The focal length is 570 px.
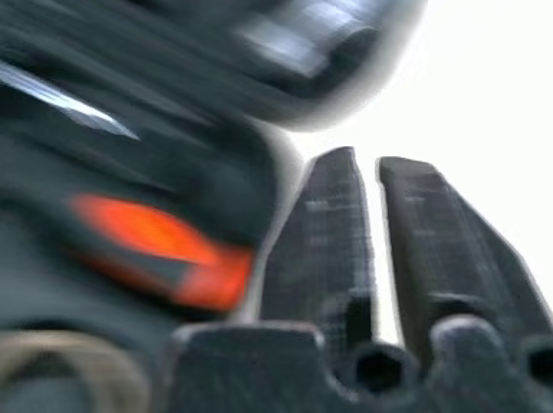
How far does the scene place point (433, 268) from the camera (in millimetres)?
75

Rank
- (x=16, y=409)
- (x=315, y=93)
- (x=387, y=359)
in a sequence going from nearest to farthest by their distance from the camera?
(x=387, y=359) < (x=16, y=409) < (x=315, y=93)

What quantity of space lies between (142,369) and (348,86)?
11.2 centimetres

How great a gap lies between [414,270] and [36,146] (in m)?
0.132

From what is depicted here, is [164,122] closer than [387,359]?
No

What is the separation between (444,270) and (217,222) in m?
0.109

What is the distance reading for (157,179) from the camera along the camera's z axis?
17.4cm

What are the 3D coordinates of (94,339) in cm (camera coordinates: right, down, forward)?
(-4.8, 3.5, 15.9)

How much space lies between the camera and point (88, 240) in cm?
16.6

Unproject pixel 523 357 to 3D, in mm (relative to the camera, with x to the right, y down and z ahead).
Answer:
(26, 16, 59)

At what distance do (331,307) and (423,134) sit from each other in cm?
14.4

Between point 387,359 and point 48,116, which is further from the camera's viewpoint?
point 48,116

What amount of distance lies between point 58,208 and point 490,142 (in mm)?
149

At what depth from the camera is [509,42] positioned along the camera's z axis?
21.9cm

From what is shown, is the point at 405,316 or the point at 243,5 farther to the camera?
the point at 243,5

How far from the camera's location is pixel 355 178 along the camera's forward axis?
0.300 ft

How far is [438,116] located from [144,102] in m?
0.105

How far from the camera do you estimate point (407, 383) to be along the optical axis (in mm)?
61

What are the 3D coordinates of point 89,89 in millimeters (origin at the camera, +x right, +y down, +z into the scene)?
(-57, -36, 175)

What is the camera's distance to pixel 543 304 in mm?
71

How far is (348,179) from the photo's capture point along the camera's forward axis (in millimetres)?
91

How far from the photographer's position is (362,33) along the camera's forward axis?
0.195 m

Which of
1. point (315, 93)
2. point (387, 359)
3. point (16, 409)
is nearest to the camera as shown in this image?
point (387, 359)
